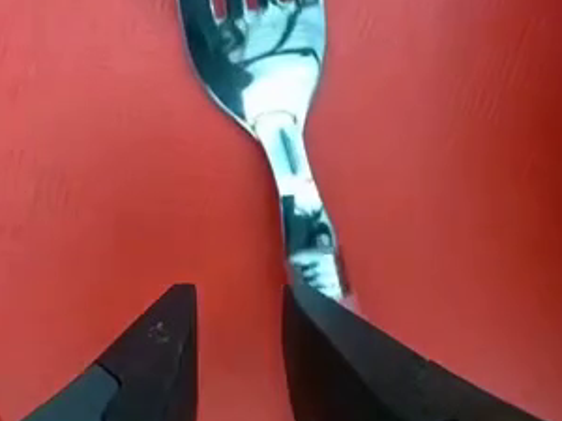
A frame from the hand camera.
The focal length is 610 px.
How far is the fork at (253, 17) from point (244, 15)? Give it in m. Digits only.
0.002

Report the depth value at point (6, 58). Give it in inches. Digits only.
4.4

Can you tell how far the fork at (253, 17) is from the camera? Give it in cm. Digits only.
11.8

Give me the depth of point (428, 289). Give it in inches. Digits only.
5.2

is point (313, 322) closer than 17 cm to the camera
Yes.

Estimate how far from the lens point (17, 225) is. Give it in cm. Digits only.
11.7

